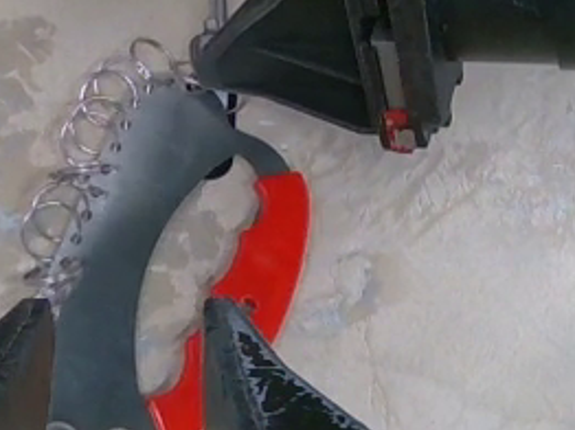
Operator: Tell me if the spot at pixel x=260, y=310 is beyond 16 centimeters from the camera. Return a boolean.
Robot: True
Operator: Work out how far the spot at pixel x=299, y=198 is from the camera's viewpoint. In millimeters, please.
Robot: ~348 millimeters.
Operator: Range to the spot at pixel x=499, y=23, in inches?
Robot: ~9.7 inches.
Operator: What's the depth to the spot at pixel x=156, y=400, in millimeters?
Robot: ~307 millimeters.
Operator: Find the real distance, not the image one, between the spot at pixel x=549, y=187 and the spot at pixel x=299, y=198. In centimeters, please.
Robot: ~11.9 centimeters.
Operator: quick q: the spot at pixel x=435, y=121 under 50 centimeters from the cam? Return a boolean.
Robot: True
